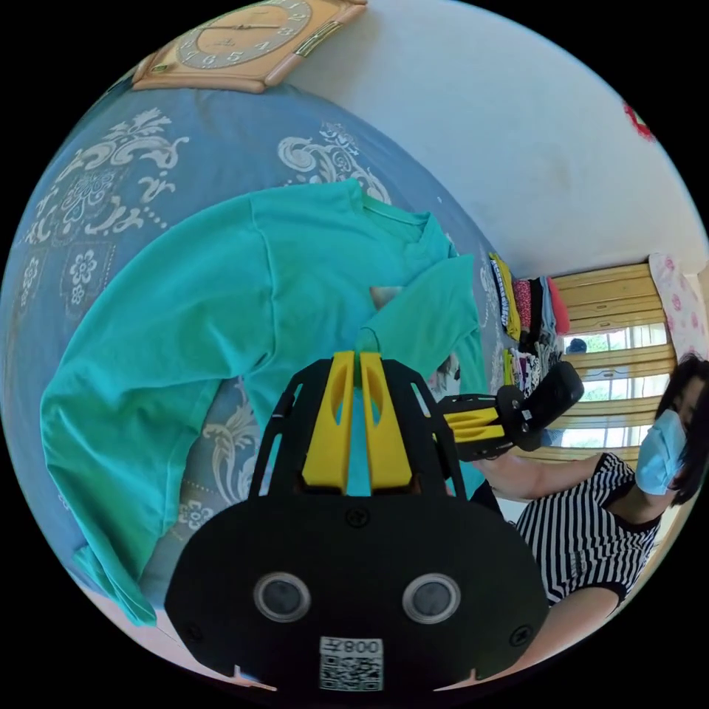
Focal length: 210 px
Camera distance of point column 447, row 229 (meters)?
0.528

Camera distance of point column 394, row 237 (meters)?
0.339

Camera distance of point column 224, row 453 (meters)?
0.165

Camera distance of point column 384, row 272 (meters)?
0.315

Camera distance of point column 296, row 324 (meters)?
0.205

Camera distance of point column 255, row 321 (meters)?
0.176

